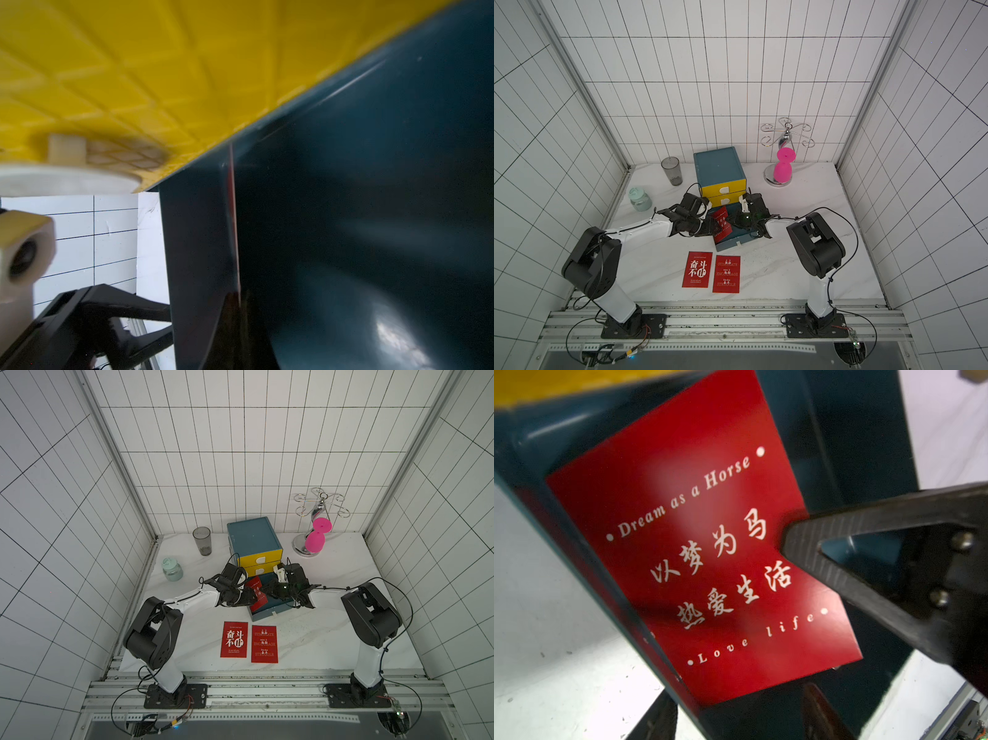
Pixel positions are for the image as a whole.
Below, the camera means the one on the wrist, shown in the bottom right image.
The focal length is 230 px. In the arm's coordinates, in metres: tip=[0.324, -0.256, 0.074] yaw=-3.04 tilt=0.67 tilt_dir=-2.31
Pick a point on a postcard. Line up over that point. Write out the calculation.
Postcard: pixel (697, 571)
Spot straight below the gripper: (705, 663)
Error right in the image ~ -0.006 m
Error up in the image ~ 0.047 m
Image right, in the arm's axes = (cos(yaw), sin(yaw)) = (cos(-3.04), sin(-3.04)) = (-0.995, -0.101)
Image up, in the arm's axes = (-sin(yaw), cos(yaw)) = (0.101, -0.995)
Move = error right * image right + error up * image up = -0.006 * (-0.995, -0.101) + 0.047 * (0.101, -0.995) = (0.011, -0.046) m
New position = tip + move = (0.324, -0.256) + (0.011, -0.046) = (0.335, -0.302) m
Length of the move = sqrt(0.011**2 + (-0.046)**2) = 0.047 m
Lined up before moving (within 0.02 m)? 0.047 >= 0.02, so no
